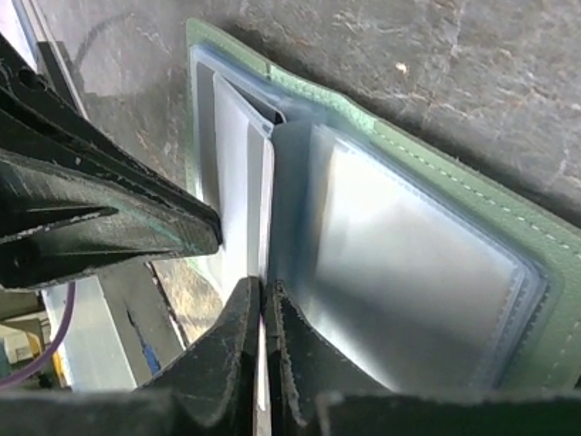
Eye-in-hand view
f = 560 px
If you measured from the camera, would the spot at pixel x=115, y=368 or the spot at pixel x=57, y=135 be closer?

The spot at pixel x=57, y=135 sits closer.

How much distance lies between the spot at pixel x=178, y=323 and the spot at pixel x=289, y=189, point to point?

About 169mm apart.

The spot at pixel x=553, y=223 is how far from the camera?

Maybe 91mm.

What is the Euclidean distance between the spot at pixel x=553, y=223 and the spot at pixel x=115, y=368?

About 425mm.

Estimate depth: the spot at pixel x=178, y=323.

Estimated at 292mm.

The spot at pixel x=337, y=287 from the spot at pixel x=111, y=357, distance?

Approximately 366mm.

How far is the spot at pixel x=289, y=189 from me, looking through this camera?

Roughly 146mm from the viewpoint.

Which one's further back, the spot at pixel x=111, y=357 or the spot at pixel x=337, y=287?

The spot at pixel x=111, y=357 is farther.

